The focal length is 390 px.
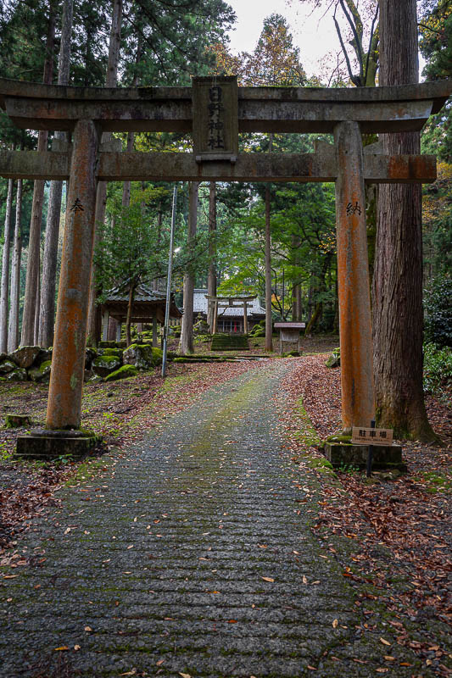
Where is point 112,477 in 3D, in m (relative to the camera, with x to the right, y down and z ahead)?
(-1.35, 1.64, 4.66)

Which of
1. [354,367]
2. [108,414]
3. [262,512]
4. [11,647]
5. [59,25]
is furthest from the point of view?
[59,25]

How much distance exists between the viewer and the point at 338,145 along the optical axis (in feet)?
18.0

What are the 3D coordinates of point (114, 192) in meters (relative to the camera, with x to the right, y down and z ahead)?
(-6.39, -8.35, 22.45)

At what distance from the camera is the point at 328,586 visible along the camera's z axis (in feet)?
8.57

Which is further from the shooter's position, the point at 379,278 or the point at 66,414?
the point at 379,278

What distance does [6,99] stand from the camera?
556 cm

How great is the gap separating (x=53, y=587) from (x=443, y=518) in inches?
130

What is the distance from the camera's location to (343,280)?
527 centimetres

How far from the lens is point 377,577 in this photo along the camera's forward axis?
2.72 metres

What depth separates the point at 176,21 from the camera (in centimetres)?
1562

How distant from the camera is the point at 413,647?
2086 millimetres

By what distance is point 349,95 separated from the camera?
538 centimetres

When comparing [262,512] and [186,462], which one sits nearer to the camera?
[262,512]

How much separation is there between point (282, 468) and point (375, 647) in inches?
115

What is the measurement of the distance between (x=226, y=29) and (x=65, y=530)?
2273 cm

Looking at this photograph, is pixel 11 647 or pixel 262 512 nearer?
pixel 11 647

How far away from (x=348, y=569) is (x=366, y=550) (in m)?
0.35

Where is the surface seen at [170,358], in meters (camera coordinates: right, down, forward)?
(-2.36, 0.84, 16.56)

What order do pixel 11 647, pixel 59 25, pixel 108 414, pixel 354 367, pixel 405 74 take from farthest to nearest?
pixel 59 25
pixel 108 414
pixel 405 74
pixel 354 367
pixel 11 647

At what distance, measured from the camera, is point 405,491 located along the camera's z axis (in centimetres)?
427

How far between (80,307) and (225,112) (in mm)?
3398

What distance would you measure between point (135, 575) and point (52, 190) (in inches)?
556
